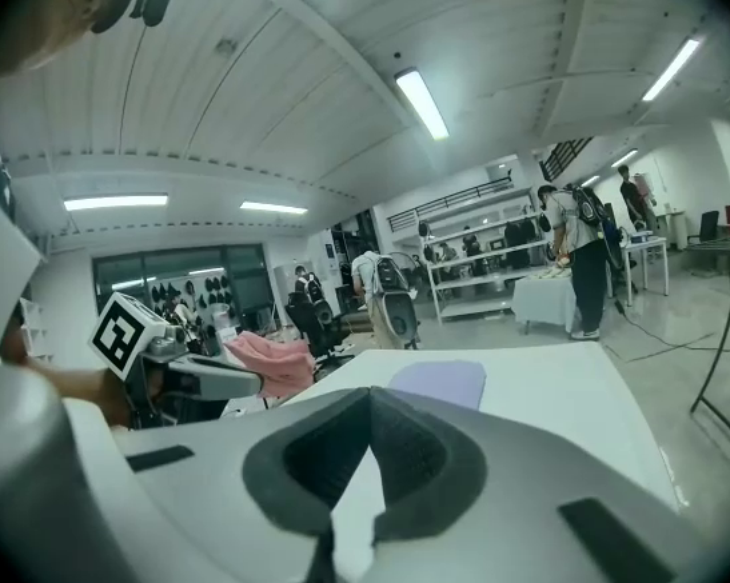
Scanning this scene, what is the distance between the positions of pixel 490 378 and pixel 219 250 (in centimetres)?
495.7

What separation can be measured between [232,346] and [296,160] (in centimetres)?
240.6

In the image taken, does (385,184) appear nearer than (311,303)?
No

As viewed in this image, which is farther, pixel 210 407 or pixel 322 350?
pixel 322 350

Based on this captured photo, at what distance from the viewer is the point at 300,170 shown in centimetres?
262.8

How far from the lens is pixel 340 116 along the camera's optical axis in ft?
5.880

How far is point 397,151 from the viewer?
268.5 cm

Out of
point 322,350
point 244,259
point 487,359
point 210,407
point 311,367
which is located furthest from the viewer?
point 244,259

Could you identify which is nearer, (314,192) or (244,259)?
(314,192)

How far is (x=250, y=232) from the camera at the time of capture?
13.434 ft

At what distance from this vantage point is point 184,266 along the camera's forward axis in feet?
10.417

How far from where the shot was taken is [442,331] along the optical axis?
2966 millimetres

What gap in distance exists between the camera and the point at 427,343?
269.8 cm

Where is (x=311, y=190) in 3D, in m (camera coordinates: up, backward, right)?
(1.715, -3.146, -0.907)

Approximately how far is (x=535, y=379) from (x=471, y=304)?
333.5 centimetres

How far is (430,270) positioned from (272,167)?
9.316 ft

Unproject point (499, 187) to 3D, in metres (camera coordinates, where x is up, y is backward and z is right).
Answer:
(4.529, -7.183, 5.837)

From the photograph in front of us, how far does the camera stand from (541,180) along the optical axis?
246.1 cm

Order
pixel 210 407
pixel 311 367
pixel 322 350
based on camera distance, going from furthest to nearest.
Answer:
pixel 322 350 → pixel 311 367 → pixel 210 407

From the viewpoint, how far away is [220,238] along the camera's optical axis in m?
3.615

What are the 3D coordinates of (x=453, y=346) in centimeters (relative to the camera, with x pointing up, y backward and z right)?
(-69.5, -237.9, 111.2)

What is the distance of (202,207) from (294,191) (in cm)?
154.4

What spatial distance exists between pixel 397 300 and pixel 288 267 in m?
3.250
